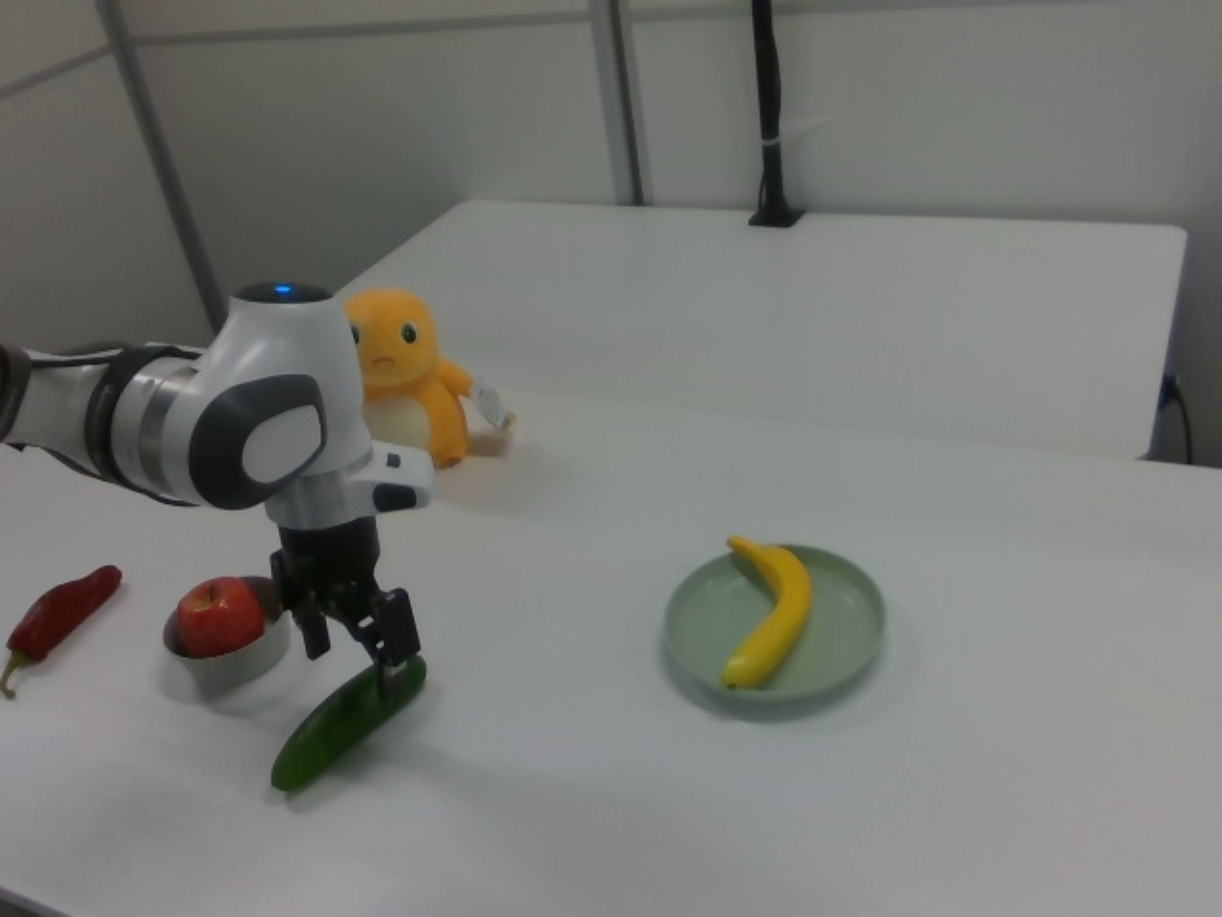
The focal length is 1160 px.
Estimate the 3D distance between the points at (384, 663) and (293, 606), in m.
0.116
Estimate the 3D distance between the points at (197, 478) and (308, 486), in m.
0.114
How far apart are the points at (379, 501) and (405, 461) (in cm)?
4.2
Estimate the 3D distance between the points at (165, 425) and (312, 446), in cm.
9.8
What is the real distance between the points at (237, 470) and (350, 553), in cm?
16.3
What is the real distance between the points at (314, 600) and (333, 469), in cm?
14.3
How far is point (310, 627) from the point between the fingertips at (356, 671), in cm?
5.5
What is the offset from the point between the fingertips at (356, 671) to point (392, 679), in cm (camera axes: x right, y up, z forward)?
4.0, 0.2, -4.5
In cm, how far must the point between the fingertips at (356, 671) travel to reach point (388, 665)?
6.7
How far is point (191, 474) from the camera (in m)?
0.750
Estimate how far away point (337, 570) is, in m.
0.901
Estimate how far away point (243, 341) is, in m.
0.786
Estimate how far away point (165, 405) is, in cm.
75.8
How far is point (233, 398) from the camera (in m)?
0.757
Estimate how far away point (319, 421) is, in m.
0.809
